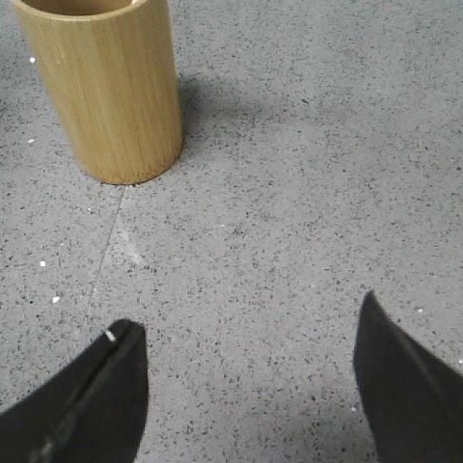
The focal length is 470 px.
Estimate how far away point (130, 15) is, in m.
0.236
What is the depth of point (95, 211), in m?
0.325
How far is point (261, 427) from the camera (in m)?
0.252
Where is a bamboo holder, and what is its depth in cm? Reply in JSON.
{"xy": [103, 52], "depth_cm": 24.5}
